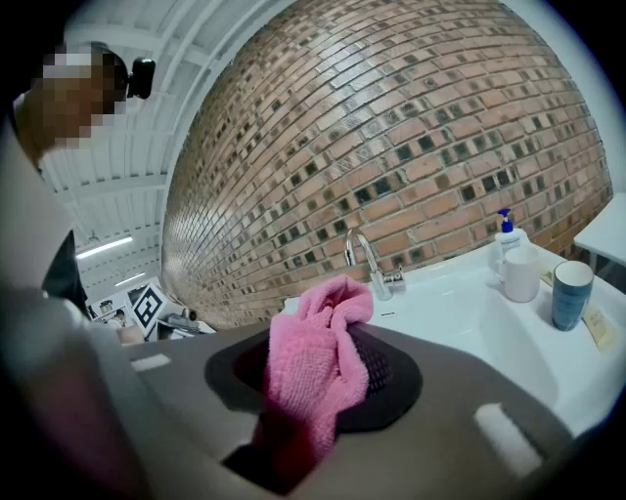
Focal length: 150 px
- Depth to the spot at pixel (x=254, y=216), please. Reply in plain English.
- From the viewpoint of this photo, the spot at pixel (x=254, y=216) is 0.718 m away.
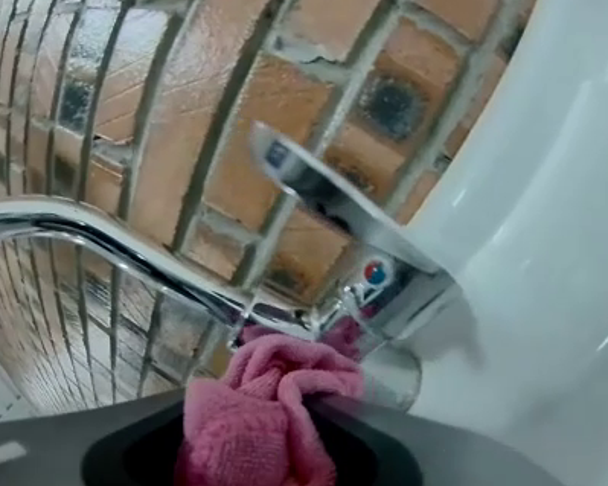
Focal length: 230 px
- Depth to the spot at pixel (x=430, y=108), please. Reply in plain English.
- From the viewpoint of this photo, the spot at pixel (x=430, y=108) is 0.131 m away.
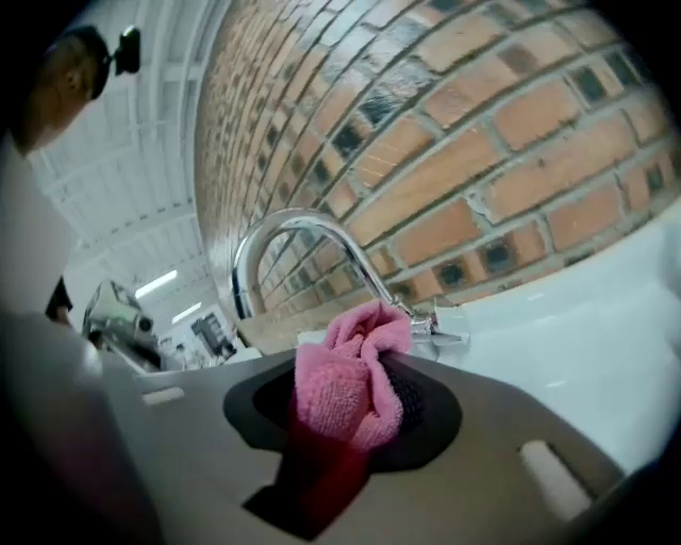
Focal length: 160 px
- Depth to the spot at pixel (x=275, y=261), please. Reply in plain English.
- From the viewpoint of this photo, the spot at pixel (x=275, y=261) is 0.508 m away.
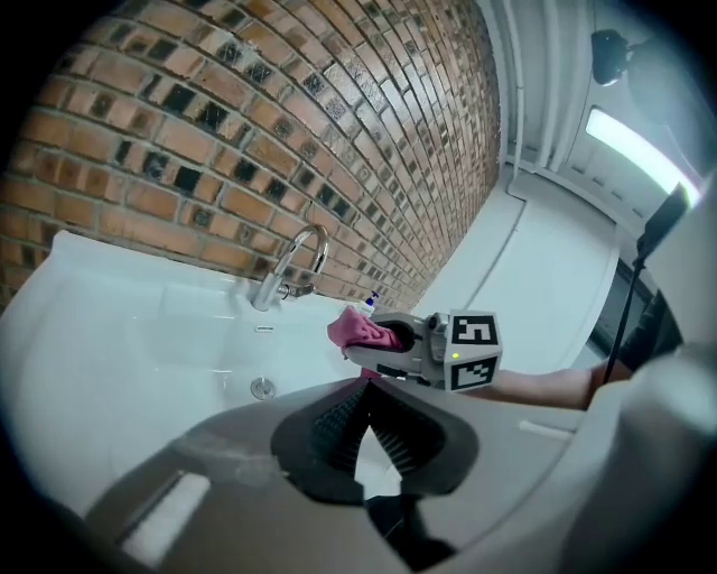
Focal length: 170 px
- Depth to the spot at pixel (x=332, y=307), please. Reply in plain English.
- From the viewpoint of this photo, the spot at pixel (x=332, y=307) is 0.662 m away.
